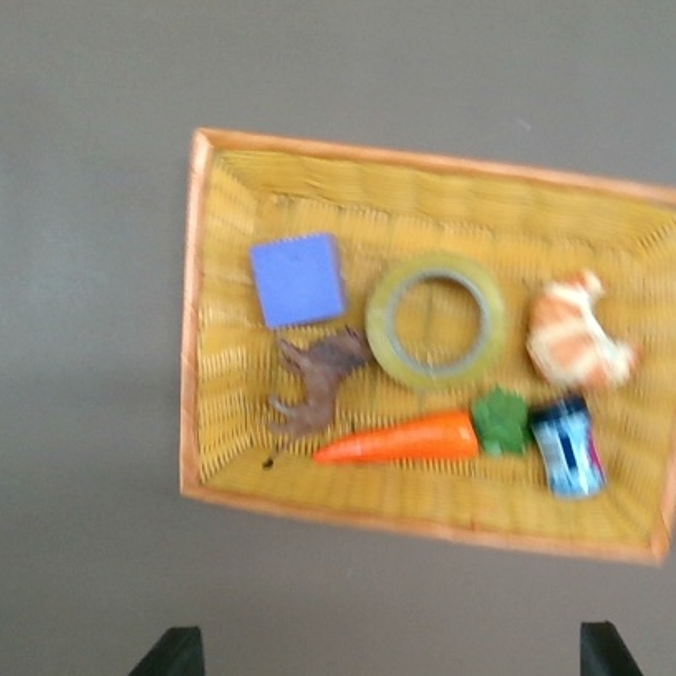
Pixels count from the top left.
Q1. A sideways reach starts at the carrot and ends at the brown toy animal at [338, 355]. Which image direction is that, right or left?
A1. Left

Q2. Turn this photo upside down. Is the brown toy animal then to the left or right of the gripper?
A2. Right

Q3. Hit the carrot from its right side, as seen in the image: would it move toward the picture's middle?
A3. Yes

